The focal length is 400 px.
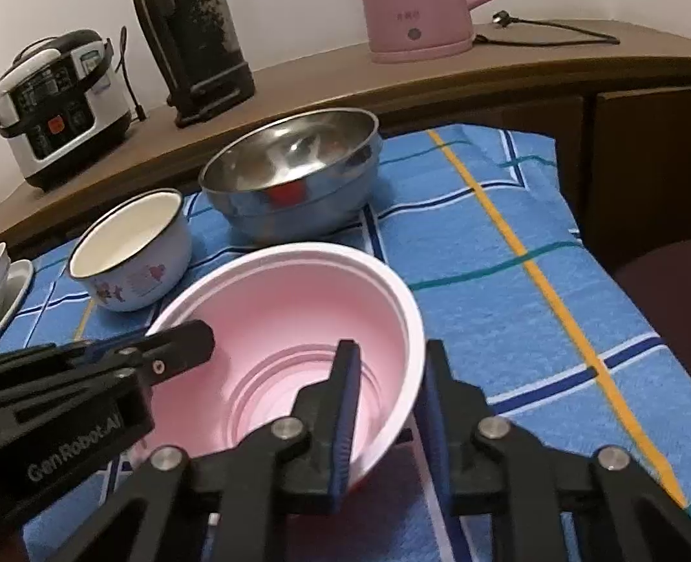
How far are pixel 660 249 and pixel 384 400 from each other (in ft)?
1.291

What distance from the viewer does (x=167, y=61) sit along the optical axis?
0.381 meters

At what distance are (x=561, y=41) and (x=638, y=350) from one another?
18.90 inches

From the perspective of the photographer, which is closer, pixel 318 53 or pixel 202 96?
pixel 202 96

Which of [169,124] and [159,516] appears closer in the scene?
[159,516]

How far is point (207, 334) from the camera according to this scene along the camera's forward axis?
16.3 centimetres

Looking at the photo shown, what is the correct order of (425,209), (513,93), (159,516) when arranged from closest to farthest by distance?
(159,516) → (425,209) → (513,93)

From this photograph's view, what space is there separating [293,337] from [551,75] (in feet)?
1.276

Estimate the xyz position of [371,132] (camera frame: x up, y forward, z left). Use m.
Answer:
(0.098, 0.249, -0.016)

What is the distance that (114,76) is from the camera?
47.5 cm

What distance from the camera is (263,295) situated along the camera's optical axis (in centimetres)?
17.6

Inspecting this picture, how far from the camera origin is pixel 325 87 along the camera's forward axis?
0.412 m

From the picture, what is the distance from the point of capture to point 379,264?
145mm

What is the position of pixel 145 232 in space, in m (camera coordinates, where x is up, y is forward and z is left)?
(0.039, 0.309, 0.173)

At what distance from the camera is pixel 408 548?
0.366ft

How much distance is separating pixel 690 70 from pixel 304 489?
631 millimetres

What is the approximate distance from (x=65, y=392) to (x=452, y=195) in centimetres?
25.1

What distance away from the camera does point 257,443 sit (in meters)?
0.075

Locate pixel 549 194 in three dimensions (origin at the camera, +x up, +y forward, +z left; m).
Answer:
(0.073, 0.303, -0.174)

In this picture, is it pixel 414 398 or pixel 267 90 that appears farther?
pixel 267 90

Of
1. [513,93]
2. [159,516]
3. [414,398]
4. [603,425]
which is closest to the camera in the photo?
[159,516]

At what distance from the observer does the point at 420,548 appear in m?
0.110

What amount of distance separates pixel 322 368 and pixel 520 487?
0.417ft
